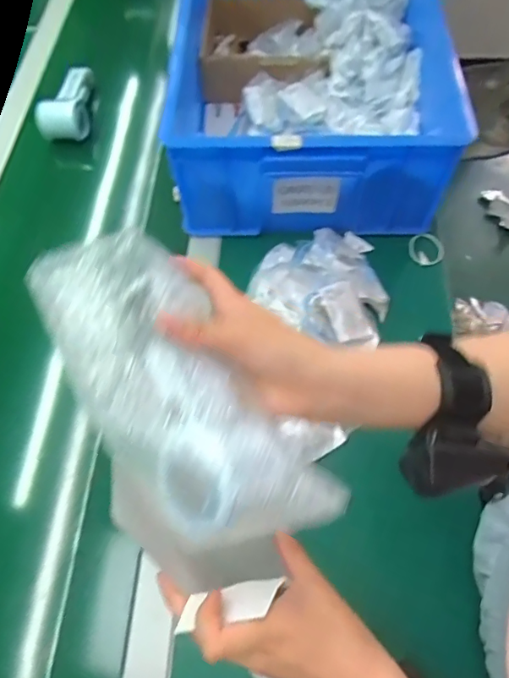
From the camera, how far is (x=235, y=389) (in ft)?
0.969

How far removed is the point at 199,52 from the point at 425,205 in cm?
38.9

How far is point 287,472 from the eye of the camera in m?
0.264

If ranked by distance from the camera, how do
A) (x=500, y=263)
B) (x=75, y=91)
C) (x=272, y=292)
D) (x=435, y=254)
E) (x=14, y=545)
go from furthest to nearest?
(x=500, y=263) → (x=14, y=545) → (x=75, y=91) → (x=435, y=254) → (x=272, y=292)

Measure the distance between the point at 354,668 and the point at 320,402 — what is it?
158 millimetres

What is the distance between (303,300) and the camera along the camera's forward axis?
561 millimetres

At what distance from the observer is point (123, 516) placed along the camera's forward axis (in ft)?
0.961

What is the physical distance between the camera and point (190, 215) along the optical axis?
0.641 meters

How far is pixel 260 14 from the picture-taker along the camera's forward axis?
2.656 ft

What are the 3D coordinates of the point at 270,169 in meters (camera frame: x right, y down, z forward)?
(0.018, -0.192, 0.563)

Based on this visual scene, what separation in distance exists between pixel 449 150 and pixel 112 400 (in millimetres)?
450

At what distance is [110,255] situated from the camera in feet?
0.963

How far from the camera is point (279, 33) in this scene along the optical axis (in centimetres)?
77.9

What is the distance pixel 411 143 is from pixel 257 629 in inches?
18.77

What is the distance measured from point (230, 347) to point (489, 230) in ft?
5.166

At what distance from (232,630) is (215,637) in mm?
10

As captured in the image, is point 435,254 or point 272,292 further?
point 435,254

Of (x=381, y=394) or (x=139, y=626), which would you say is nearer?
(x=381, y=394)

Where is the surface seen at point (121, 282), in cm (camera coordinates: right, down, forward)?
(-7.8, -3.3, 29.3)

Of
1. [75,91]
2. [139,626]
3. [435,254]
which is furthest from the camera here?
[75,91]

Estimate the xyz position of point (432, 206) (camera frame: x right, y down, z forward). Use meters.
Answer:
(0.228, -0.169, 0.635)

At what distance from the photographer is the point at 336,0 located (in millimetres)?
735

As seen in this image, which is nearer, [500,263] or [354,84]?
[354,84]
